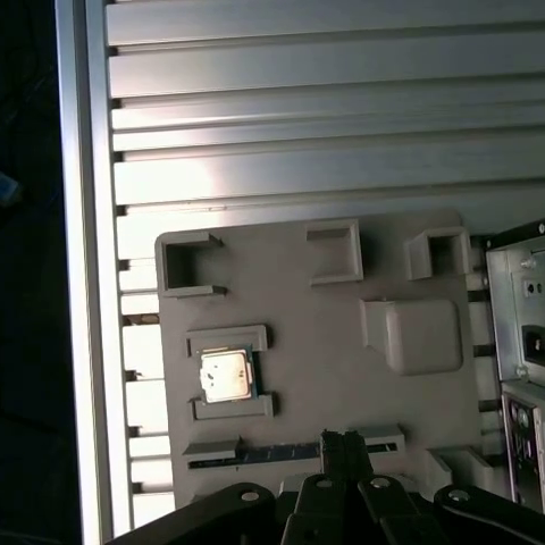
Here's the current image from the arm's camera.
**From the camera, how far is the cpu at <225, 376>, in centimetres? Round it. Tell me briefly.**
Estimated at 30 centimetres.

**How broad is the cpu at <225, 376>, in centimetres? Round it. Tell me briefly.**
About 4 centimetres across.

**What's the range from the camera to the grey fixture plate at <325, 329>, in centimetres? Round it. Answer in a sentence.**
The camera is 32 centimetres from the grey fixture plate at <325, 329>.

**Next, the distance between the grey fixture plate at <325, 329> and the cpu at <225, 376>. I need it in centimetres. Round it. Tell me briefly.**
Roughly 7 centimetres.

